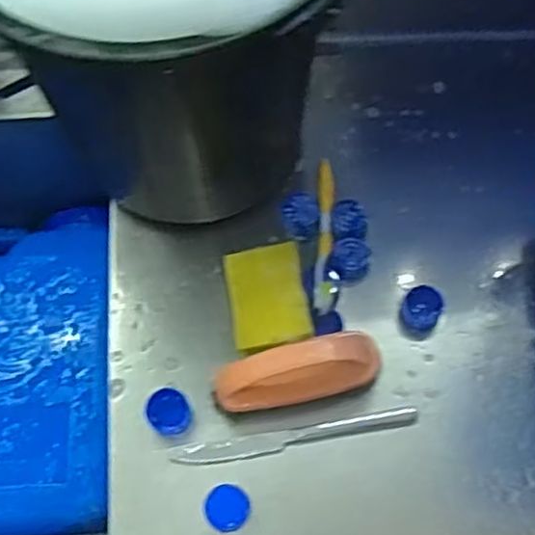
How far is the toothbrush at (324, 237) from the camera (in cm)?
67.7
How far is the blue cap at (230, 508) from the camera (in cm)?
60.6
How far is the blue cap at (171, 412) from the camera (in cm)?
62.7
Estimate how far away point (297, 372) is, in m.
0.609
